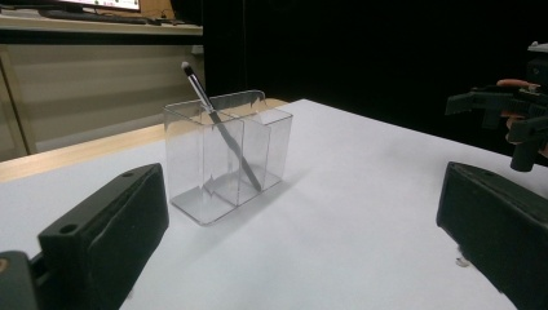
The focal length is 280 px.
**Is the point at (x=277, y=61) nearer the camera than the organiser at (x=222, y=155), or is it the reverse? Tell me briefly.**
I'd say the organiser at (x=222, y=155).

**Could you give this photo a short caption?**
A makeup brush stands in a clear plastic organiser on a white tabletop.

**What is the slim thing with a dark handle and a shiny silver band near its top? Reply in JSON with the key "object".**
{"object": "makeup brush"}

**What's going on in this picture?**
Dark gripper fingers frame a white table where a transparent divided holder contains a single brush, with another robotic gripper at the right and a desk in the background.

**Estimate the camera's range to the point at (x=61, y=141). Tell me briefly.**
Roughly 1.35m.

